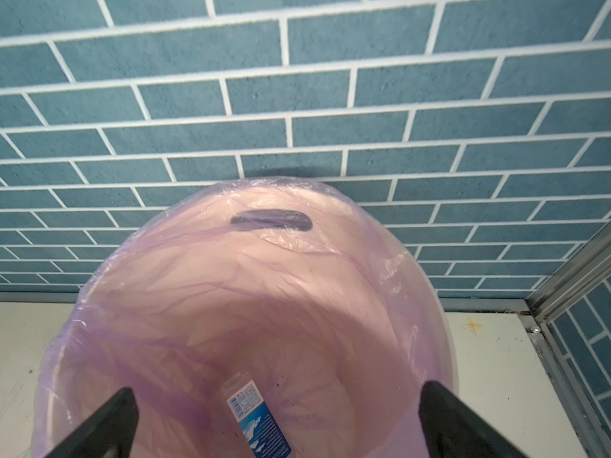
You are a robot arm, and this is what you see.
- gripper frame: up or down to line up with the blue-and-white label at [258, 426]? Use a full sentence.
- In the gripper frame, pointing straight at the blue-and-white label at [258, 426] requires the gripper to move down.
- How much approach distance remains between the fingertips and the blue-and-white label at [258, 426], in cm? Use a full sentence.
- In the pointing direction, the distance still to close between the jaws and the blue-and-white label at [258, 426] is 15.6cm.
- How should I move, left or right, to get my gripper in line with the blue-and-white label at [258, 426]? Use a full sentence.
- With respect to the fingers, the blue-and-white label at [258, 426] is located on the left.
